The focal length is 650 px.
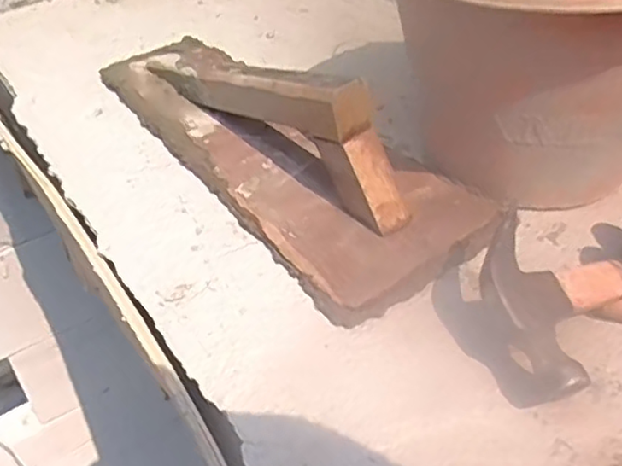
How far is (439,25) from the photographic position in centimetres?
40.9

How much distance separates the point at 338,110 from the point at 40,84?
374 millimetres

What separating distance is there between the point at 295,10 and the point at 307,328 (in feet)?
1.598

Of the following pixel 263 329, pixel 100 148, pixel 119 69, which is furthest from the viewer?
pixel 119 69

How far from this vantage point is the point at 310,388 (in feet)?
1.178

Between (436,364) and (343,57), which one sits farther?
(343,57)

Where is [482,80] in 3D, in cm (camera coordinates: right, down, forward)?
(10.9, -9.7, 41.0)

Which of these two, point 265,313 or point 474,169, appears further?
point 474,169

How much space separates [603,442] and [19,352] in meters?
1.007

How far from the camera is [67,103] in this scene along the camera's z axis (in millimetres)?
610

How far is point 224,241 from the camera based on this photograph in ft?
1.490

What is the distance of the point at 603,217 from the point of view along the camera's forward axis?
1.522ft

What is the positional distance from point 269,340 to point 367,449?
3.56 inches

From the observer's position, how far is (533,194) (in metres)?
0.458

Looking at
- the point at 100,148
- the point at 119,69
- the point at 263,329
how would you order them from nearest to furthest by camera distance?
the point at 263,329 < the point at 100,148 < the point at 119,69

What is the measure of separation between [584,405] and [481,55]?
212 mm

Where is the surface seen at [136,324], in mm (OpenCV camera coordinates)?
(-112, 59, 414)

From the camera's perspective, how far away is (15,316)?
40.91 inches

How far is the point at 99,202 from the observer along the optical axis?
494mm

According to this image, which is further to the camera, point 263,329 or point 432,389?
point 263,329

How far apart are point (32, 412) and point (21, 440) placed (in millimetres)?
55

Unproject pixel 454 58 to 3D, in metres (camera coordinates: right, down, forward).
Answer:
(0.092, -0.113, 0.417)

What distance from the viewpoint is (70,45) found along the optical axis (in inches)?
28.08
